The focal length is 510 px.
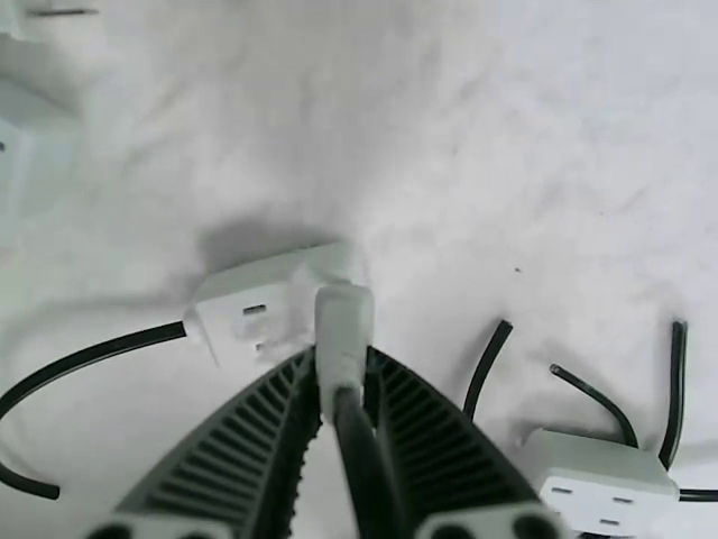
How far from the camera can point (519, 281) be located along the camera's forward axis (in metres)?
0.165

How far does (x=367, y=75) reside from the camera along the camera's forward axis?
13.8 cm

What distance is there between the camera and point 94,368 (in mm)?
175

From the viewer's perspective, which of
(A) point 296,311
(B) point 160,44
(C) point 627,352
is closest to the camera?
(B) point 160,44

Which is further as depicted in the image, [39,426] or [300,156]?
[39,426]

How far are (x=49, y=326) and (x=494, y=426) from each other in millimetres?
159

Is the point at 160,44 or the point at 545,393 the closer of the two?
the point at 160,44

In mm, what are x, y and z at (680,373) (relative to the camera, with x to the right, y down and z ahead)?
(114, 36, 180)

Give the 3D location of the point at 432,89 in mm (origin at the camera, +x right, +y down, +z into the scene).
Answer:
(20, -50, 140)

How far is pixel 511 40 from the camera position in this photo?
136 mm

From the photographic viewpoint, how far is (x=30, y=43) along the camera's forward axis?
0.437ft

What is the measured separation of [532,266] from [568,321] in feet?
0.084

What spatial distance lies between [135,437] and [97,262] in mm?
70

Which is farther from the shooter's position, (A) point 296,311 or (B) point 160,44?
(A) point 296,311

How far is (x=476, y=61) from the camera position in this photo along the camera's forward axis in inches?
5.42

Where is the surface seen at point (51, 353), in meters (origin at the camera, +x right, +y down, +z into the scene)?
(-0.104, 0.028, 0.172)

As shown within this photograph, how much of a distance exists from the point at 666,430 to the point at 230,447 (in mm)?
175

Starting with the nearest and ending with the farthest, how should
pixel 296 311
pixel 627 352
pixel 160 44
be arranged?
pixel 160 44 → pixel 296 311 → pixel 627 352

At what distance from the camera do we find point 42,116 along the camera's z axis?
139 millimetres

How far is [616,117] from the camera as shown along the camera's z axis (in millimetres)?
145

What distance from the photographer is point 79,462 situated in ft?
0.627

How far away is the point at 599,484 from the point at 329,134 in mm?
146
